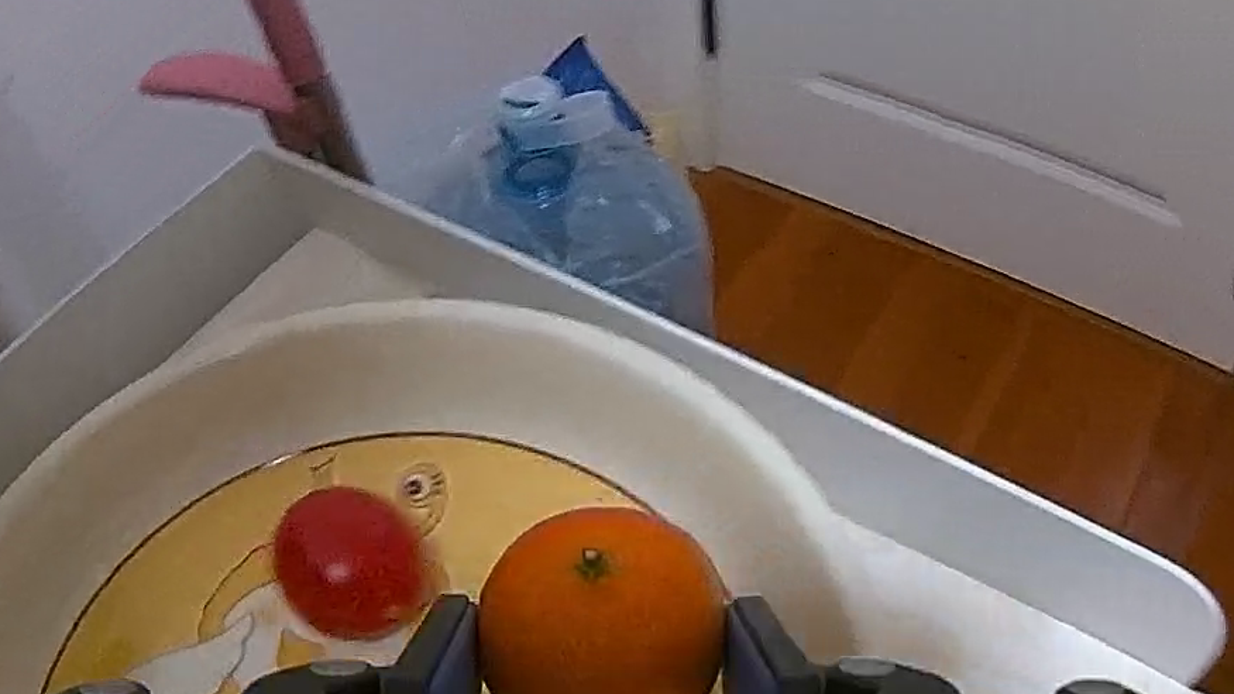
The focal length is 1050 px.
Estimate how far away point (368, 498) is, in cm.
21.1
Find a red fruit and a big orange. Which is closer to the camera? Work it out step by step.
Red fruit: pixel (349, 552), depth ≈ 20.4 cm
Big orange: pixel (598, 615), depth ≈ 12.3 cm
Compare the depths: 12.3 < 20.4
Closer: big orange
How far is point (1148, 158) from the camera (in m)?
1.01
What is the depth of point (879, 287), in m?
1.28
